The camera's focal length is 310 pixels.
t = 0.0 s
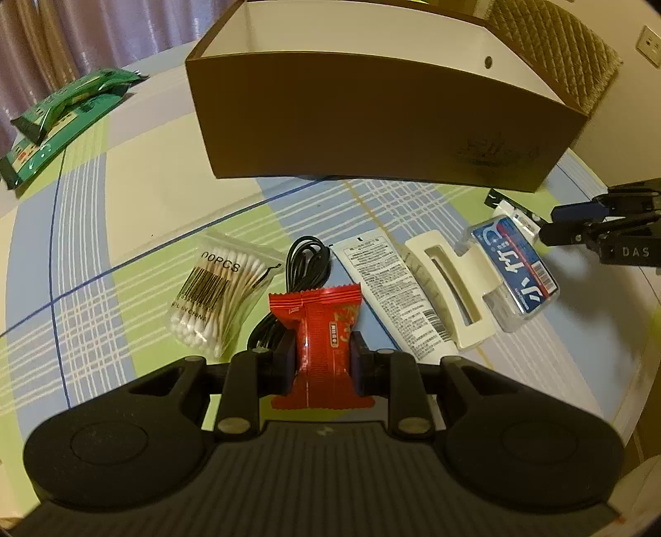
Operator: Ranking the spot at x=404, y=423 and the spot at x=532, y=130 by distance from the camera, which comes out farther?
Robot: The spot at x=532, y=130.
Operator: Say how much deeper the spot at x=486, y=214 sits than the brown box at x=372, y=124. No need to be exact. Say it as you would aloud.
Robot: Five centimetres.
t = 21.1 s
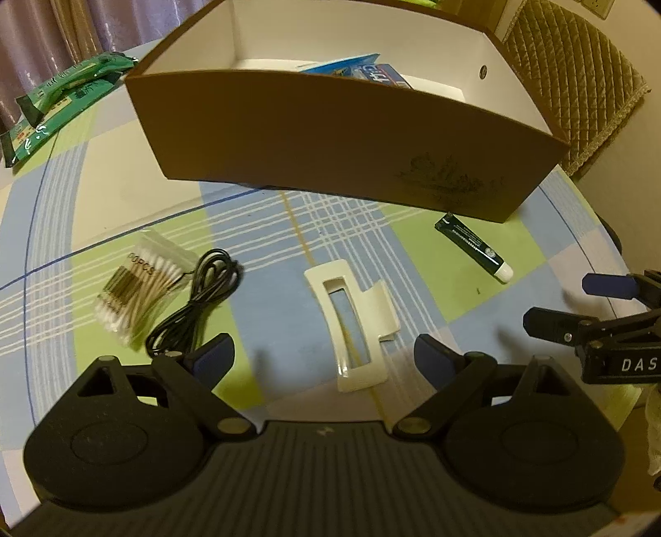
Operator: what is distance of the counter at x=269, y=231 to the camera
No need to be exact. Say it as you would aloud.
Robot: Twenty-five centimetres.
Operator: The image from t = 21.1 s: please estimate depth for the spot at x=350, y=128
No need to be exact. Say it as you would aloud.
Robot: Twenty centimetres.
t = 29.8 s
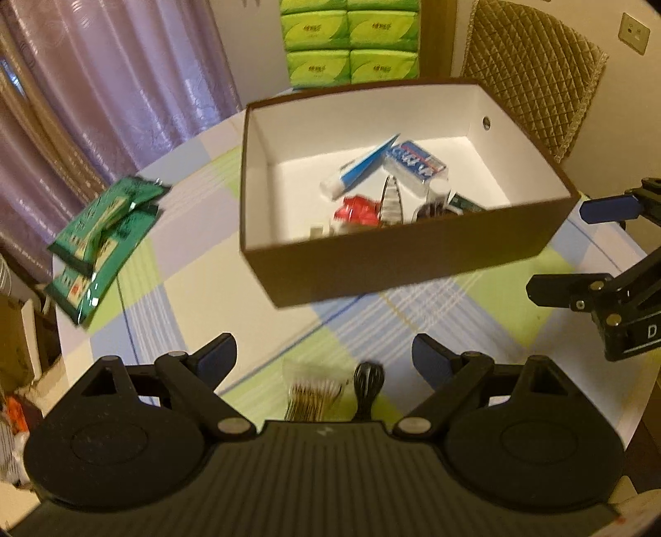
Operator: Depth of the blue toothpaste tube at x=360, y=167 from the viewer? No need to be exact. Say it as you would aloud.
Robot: Thirty-nine centimetres.
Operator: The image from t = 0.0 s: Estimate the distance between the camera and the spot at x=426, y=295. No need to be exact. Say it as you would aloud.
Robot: Twenty-one centimetres.
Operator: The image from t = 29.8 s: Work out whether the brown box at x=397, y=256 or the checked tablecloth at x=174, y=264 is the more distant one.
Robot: The checked tablecloth.
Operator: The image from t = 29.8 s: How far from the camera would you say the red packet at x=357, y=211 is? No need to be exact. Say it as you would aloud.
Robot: Thirty-five centimetres.
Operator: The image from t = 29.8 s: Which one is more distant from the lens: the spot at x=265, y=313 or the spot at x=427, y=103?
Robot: The spot at x=427, y=103.
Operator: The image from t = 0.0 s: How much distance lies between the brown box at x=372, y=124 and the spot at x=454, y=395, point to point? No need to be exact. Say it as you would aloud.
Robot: Twenty centimetres.
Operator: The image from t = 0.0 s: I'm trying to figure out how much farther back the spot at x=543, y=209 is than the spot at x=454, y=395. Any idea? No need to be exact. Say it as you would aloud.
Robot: Nineteen centimetres.
